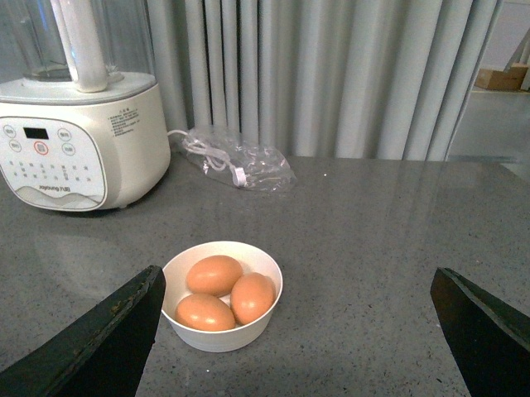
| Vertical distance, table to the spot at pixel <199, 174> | 0mm. |
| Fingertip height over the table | 196mm. |
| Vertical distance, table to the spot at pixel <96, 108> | 163mm. |
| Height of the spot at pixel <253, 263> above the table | 32mm. |
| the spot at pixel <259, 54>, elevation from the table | 200mm. |
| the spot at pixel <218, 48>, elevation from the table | 209mm. |
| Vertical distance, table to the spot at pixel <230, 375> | 0mm. |
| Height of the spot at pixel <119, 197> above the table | 37mm. |
